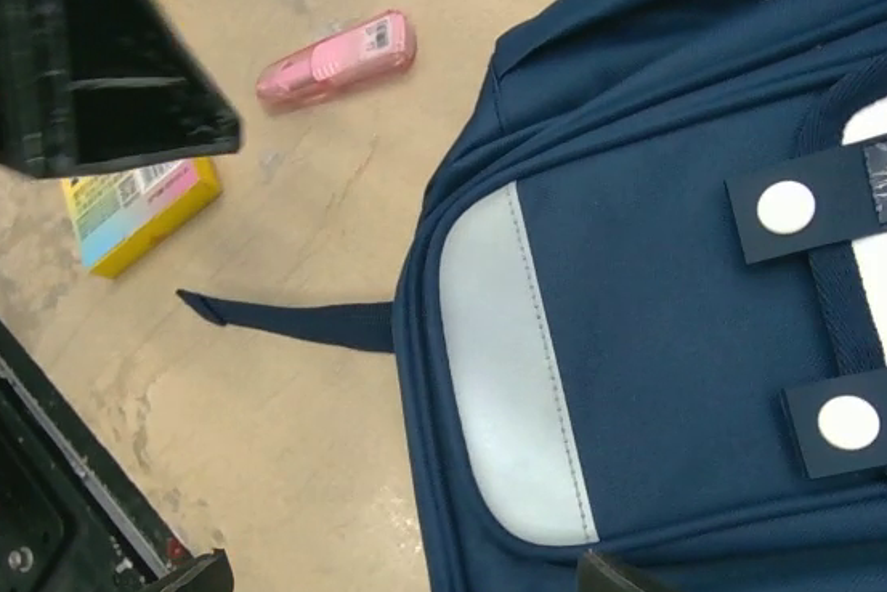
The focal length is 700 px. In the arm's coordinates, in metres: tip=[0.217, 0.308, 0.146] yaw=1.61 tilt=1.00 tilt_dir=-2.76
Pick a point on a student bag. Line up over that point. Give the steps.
Student bag: pixel (669, 286)
Spot straight below the gripper: (517, 547)
Offset right in the picture ≈ 0.049 m
Offset up in the picture ≈ 0.074 m
Picture right, in the arm's axes = (cos(yaw), sin(yaw)) = (cos(1.61), sin(1.61)) = (-0.039, 0.999)
Picture up, in the arm's axes = (-sin(yaw), cos(yaw)) = (-0.999, -0.039)
Move = offset right × picture right + offset up × picture up = 0.049 × (-0.039, 0.999) + 0.074 × (-0.999, -0.039) = (-0.076, 0.046) m
Target = tip + move = (0.217, 0.308) + (-0.076, 0.046) = (0.141, 0.354) m
Length of the move = √((-0.076)² + 0.046²) = 0.089 m
Lined up already (within 0.02 m)? 0.089 ≥ 0.02, so no
